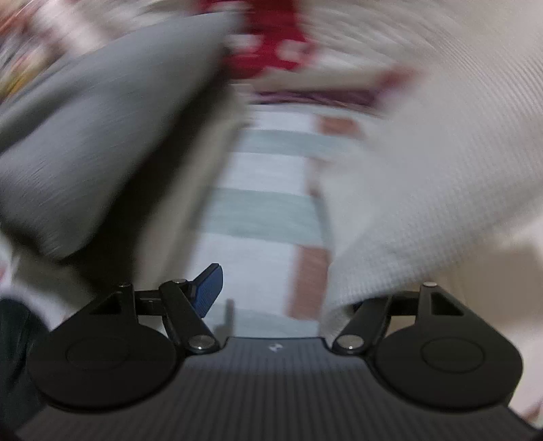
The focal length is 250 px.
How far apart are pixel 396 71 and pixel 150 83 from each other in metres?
0.399

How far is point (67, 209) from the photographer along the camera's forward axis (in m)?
0.094

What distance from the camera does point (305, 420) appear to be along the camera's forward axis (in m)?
0.037

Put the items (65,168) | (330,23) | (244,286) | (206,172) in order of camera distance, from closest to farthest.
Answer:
(65,168)
(244,286)
(206,172)
(330,23)

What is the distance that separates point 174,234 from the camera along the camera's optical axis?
0.696 ft

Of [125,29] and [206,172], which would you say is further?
[125,29]

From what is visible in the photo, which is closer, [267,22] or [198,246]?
[198,246]

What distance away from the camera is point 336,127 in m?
0.372

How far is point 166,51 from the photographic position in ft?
0.496

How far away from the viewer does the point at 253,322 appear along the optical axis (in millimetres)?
181

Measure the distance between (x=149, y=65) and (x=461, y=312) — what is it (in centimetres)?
21.2

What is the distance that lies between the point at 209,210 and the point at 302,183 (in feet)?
0.351

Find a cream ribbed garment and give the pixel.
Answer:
[424, 170]

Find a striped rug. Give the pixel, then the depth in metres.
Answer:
[258,210], 0.259 metres

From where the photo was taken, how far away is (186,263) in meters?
0.217

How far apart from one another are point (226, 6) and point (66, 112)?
39.2 centimetres

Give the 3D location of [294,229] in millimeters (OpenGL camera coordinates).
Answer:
(19, -19, -241)

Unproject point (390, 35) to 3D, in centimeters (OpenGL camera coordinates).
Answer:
(19.3, 29.0, -31.6)

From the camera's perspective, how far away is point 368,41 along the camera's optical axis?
335 millimetres
